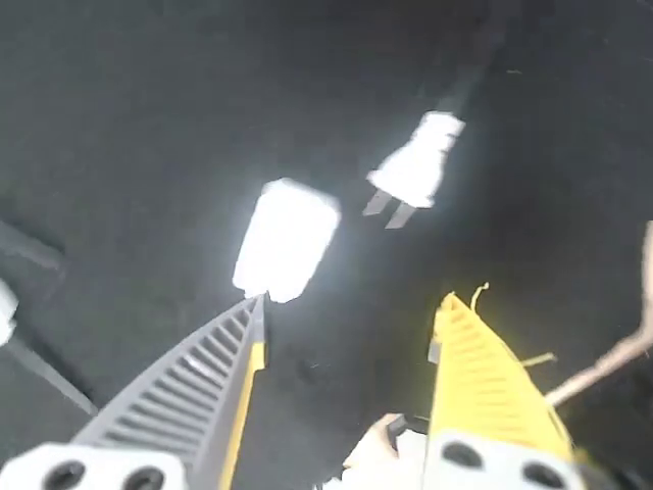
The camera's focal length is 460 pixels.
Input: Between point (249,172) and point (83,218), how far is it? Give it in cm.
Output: 8.1 centimeters
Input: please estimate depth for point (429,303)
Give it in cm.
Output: 23.3 centimeters
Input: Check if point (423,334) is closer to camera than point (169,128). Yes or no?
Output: No
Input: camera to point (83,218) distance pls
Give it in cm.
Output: 21.6 centimeters
